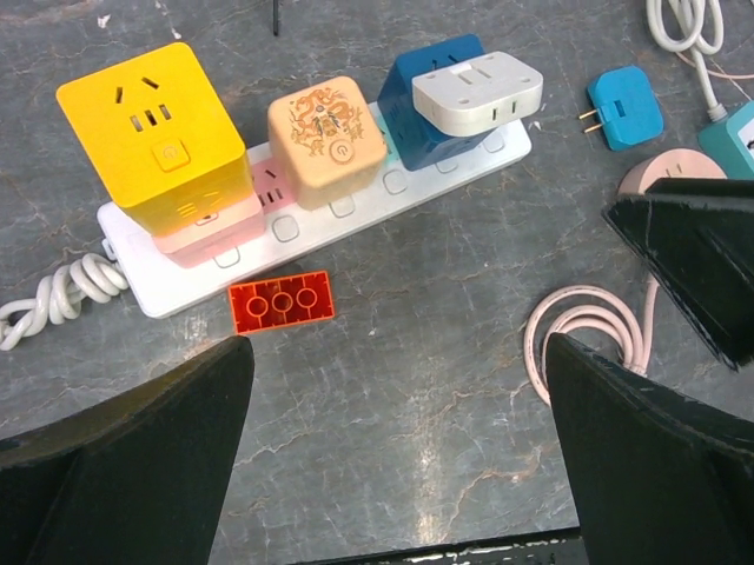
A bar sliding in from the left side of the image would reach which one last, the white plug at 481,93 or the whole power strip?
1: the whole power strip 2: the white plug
2: the white plug
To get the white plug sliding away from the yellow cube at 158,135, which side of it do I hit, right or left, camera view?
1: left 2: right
1: left
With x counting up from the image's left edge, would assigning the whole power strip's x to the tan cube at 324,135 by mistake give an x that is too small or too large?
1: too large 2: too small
2: too small
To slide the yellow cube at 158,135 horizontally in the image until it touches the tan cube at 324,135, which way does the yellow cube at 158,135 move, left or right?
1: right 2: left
1: right
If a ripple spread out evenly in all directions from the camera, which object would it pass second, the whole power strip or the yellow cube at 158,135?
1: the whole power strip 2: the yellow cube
1: the whole power strip
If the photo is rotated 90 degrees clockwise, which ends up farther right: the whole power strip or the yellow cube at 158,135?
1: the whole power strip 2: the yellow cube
2: the yellow cube
